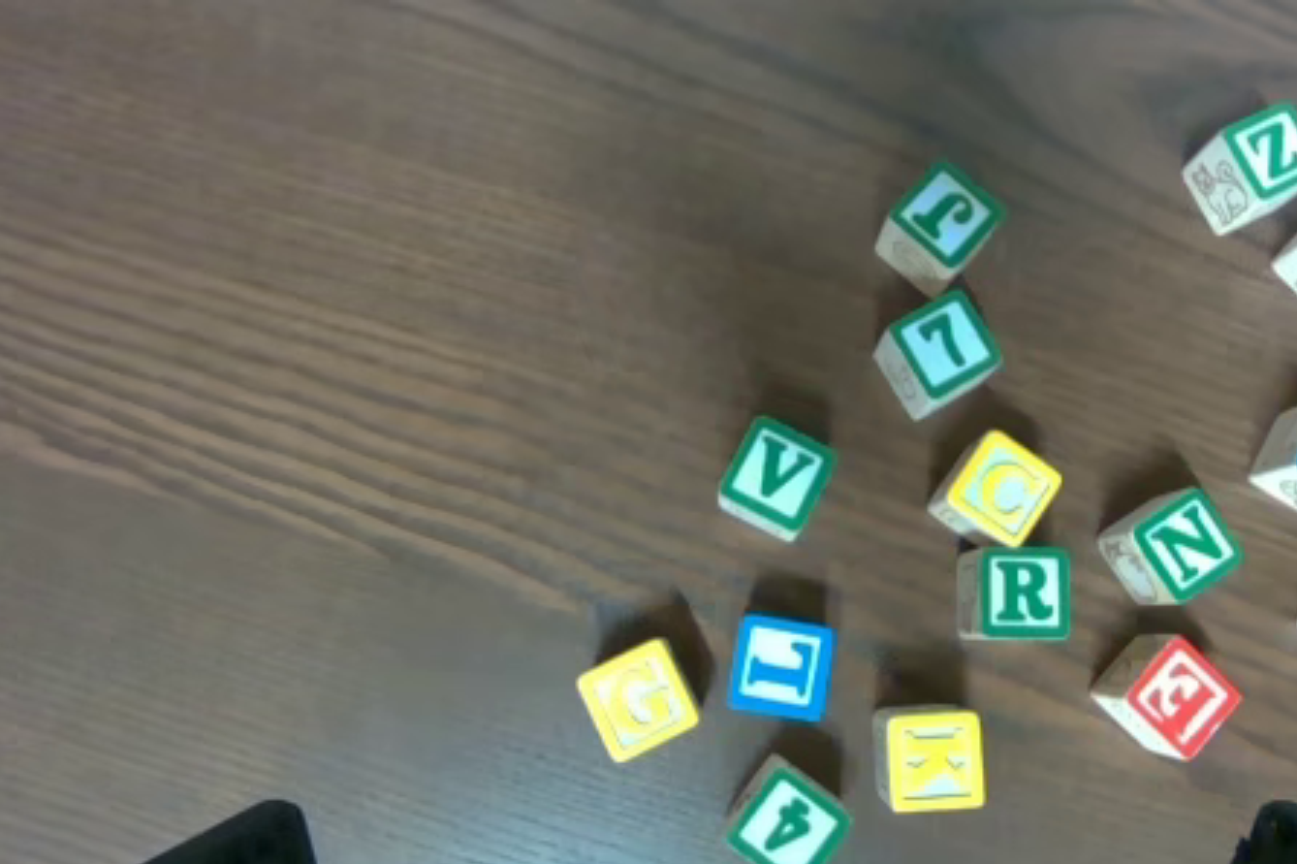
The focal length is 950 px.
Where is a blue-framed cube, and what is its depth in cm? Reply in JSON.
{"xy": [783, 650], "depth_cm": 30.4}
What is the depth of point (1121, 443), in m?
0.349
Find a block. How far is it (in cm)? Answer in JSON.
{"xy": [1257, 164], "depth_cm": 33.3}
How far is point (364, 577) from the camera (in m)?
0.329
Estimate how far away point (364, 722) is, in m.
0.324
